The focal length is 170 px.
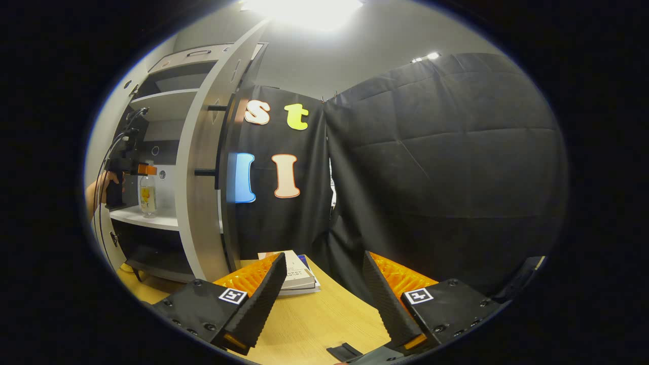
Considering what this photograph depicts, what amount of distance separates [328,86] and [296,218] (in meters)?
1.382

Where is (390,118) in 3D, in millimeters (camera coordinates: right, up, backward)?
(336, 393, -716)

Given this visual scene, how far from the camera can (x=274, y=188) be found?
961 millimetres

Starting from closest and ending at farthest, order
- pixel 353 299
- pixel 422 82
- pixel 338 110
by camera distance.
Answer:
1. pixel 353 299
2. pixel 422 82
3. pixel 338 110

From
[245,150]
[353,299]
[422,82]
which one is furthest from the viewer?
[245,150]

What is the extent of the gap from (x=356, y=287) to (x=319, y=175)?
36.45 inches

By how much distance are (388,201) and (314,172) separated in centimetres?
57.3

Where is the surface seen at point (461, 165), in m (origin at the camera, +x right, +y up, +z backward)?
(0.517, 0.090, -0.445)

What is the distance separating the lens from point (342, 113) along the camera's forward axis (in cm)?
103.7

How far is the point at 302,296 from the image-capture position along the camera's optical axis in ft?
1.546

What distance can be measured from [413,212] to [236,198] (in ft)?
2.790

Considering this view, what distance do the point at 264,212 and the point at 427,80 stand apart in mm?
1239

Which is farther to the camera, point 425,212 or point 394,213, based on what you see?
point 394,213

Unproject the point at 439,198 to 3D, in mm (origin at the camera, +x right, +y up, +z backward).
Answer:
(461, -60, -532)

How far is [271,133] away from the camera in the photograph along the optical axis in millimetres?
982

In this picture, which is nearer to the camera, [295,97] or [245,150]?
[245,150]

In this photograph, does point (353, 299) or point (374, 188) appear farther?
point (374, 188)

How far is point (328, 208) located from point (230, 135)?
0.904 meters

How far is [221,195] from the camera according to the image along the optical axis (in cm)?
34.4

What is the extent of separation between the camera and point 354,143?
92.3cm

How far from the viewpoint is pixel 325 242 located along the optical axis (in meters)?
1.126

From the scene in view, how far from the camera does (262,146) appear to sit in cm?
93.9

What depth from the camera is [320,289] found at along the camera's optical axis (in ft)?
1.747
